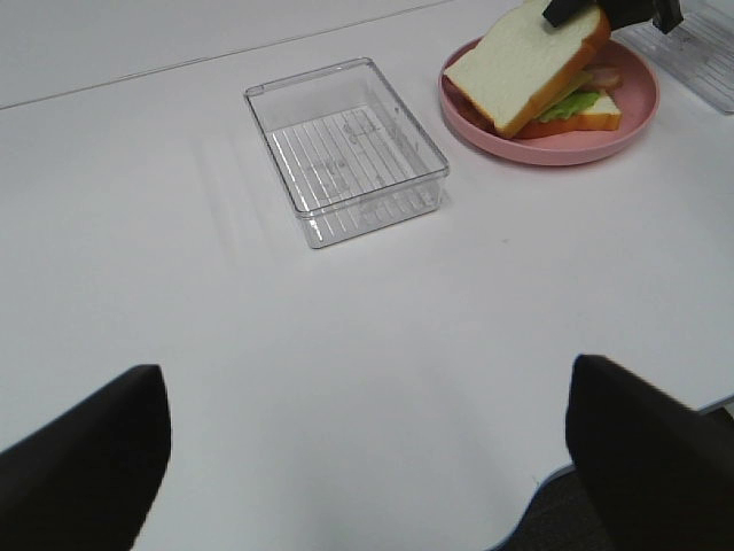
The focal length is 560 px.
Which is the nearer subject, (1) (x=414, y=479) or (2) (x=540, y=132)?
(1) (x=414, y=479)

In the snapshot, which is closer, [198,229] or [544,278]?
[544,278]

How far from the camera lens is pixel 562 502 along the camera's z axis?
0.345 metres

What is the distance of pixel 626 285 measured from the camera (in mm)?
435

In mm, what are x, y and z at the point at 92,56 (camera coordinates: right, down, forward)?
(-335, -238, 704)

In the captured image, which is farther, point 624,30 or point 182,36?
point 182,36

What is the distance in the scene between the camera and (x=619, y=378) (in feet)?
0.343

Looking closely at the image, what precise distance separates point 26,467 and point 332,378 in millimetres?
326

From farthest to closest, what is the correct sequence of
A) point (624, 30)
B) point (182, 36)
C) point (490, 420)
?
point (182, 36), point (624, 30), point (490, 420)

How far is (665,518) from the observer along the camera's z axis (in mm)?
87

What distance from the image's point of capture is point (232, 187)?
534 mm

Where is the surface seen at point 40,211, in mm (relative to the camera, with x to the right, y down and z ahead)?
(-298, -36, 526)

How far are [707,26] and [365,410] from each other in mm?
598

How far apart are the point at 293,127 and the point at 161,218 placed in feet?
0.542

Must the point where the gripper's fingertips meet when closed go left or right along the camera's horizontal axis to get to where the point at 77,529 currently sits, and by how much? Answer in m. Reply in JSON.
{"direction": "left", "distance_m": 0.043}

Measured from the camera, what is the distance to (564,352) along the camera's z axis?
0.400m

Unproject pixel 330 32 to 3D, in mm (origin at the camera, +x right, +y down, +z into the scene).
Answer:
(-42, -272, 711)

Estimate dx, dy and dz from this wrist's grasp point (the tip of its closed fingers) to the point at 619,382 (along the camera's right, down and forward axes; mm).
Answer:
(46, -8, -18)

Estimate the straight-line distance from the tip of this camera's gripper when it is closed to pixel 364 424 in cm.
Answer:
26.7

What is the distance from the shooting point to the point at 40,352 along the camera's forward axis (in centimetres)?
42.6

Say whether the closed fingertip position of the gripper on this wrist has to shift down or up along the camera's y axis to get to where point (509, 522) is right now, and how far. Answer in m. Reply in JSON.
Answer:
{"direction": "down", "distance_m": 0.126}

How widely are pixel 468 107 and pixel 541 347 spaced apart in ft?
0.894

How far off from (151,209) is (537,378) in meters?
0.362

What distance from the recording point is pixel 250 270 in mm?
467

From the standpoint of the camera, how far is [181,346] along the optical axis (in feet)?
1.387

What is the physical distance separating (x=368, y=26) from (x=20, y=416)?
56.3cm

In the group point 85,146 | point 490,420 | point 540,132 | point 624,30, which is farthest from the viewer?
point 624,30
